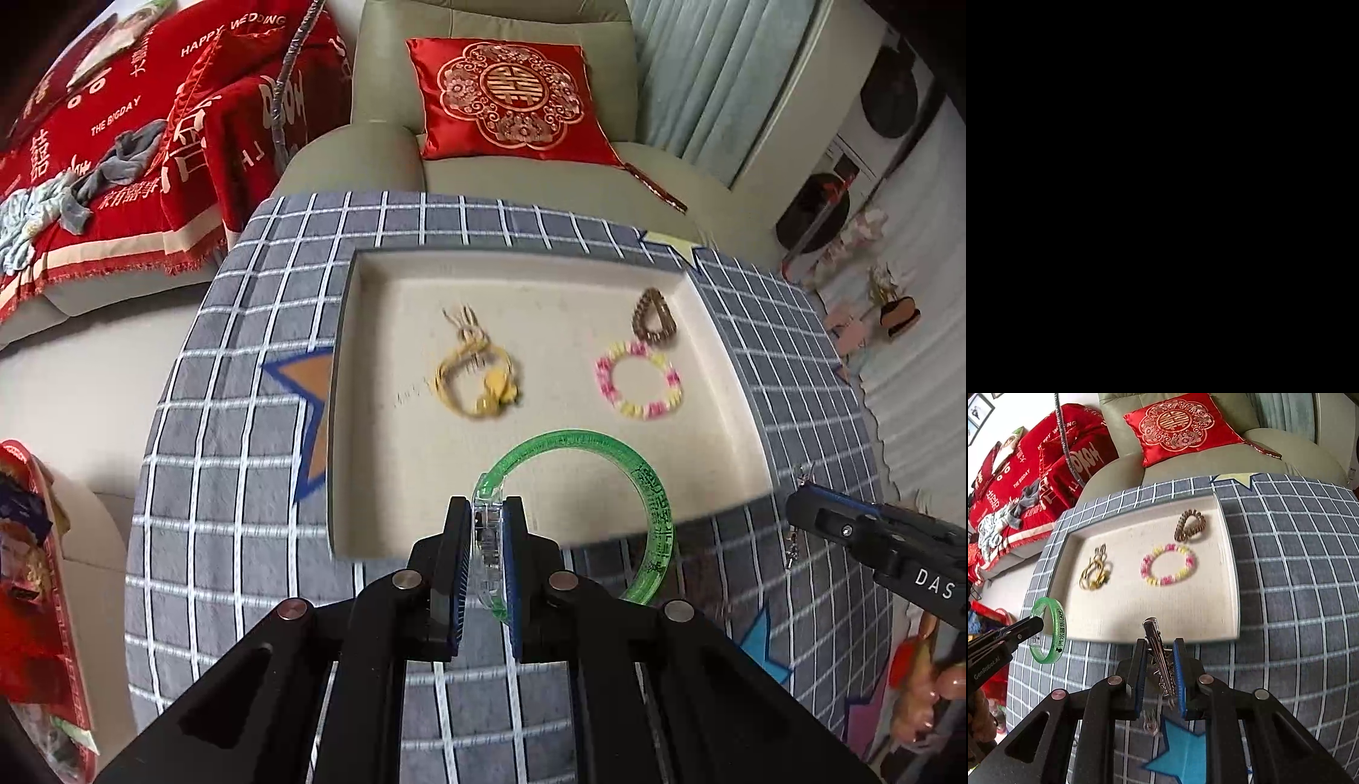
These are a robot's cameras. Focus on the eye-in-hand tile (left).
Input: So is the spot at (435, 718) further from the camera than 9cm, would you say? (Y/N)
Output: Y
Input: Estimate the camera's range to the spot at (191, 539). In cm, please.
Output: Roughly 16.9cm.
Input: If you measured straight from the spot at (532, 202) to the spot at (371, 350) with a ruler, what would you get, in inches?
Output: I get 17.0in.
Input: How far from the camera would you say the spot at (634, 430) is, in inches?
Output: It's roughly 9.6in from the lens.
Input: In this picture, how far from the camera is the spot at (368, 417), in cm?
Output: 21.9cm, roughly.
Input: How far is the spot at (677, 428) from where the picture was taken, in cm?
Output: Depth: 25.0cm.
